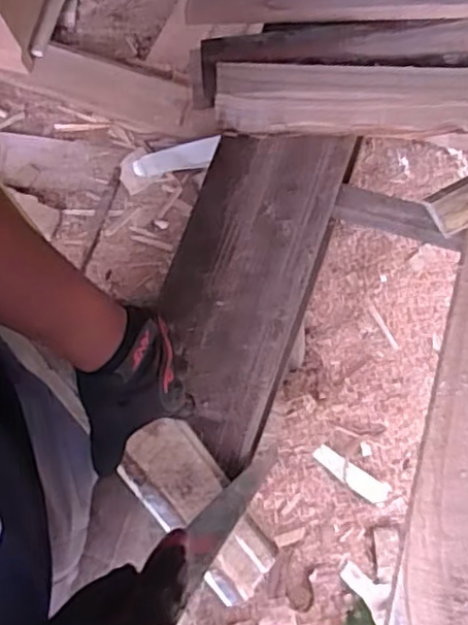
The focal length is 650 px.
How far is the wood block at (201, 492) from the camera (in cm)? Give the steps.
Endpoints: (147, 425), (247, 600)
Physical span ≈ 20.0 cm
Apparent span = √((247 − 147)² + (600 − 425)²) = 202 px
Depth = focal length × physical span / apparent span = 650 × 20.0 / 202 = 64.4 cm
